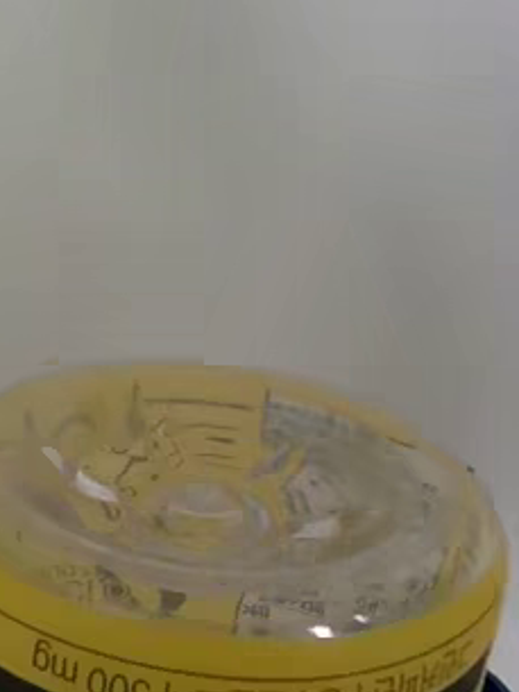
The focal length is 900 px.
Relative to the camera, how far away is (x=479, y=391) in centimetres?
18.9

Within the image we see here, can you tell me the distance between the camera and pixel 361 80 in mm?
189

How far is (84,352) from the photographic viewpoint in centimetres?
19.8

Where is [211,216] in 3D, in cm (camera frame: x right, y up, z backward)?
(-1.1, 2.8, -19.4)

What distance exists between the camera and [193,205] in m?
0.194

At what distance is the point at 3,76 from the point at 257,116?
0.193ft

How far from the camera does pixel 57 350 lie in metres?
0.199

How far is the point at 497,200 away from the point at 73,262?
0.090 m

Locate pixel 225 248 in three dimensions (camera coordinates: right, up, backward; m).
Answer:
(-0.008, 0.021, -0.194)

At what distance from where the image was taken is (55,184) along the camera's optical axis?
0.198 metres

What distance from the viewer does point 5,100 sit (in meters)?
0.198

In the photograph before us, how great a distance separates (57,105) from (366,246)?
75mm

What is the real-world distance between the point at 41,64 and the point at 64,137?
0.67 inches

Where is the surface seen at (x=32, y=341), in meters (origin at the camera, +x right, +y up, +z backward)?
(-0.052, 0.001, -0.200)

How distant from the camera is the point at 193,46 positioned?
192 mm

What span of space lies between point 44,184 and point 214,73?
45mm

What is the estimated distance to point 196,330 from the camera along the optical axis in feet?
0.640

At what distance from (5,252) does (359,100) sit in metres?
0.084
